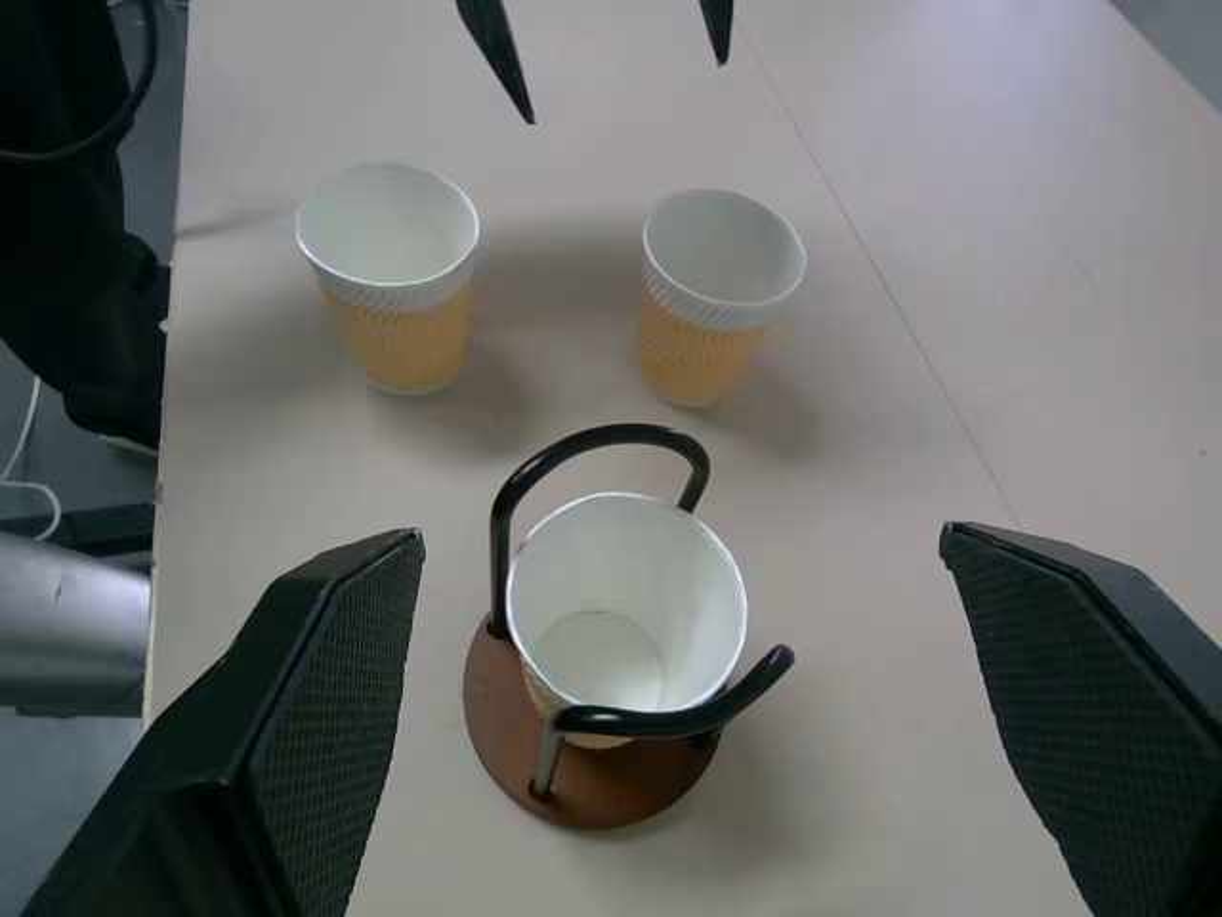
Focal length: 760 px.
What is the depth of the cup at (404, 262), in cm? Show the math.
Actual size ~ 10.2 cm
Edges: (358, 167), (458, 373)
Size in the image = sqrt((458 - 358)**2 + (373 - 167)**2) = 229 px
Distance from the camera = focal length * actual size / size in the image = 760 * 10.2 / 229 = 33.9 cm
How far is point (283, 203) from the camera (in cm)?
42.0
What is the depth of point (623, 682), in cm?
30.7
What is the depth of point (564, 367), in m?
0.39
